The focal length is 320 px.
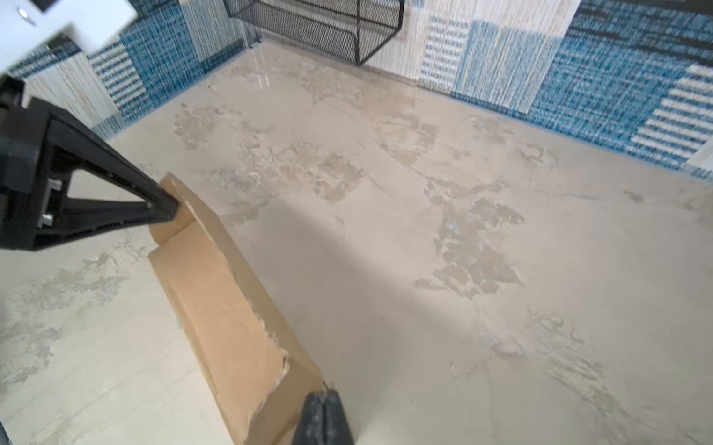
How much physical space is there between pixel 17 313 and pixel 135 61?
47.6cm

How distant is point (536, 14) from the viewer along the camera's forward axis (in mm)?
491

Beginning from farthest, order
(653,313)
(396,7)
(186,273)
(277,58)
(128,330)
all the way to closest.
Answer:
(277,58), (396,7), (653,313), (128,330), (186,273)

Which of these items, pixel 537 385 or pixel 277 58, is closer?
pixel 537 385

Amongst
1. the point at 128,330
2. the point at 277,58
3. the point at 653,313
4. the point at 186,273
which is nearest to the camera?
the point at 186,273

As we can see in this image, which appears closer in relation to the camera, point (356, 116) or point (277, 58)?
point (356, 116)

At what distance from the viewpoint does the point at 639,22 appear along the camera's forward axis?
1.460ft

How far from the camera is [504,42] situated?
531 mm

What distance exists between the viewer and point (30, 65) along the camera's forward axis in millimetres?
458

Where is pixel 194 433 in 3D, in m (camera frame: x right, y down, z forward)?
(-0.153, 0.185, 0.274)

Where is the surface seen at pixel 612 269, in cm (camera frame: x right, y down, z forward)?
(28.4, 5.0, 39.0)

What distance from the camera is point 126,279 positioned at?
0.364m

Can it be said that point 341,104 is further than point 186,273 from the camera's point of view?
Yes

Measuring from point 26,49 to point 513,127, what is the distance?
0.571 metres

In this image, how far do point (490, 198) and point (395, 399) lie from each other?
0.279m

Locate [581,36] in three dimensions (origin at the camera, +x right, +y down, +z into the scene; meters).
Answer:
(0.303, -0.238, 0.480)

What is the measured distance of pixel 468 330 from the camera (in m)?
0.341

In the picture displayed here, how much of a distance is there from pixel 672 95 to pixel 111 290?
0.756m

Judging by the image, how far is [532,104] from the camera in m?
0.561

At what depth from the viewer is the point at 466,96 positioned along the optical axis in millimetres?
609

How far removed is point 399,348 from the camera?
12.91 inches

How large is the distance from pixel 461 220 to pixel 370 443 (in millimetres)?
267

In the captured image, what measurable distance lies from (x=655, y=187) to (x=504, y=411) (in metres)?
0.364
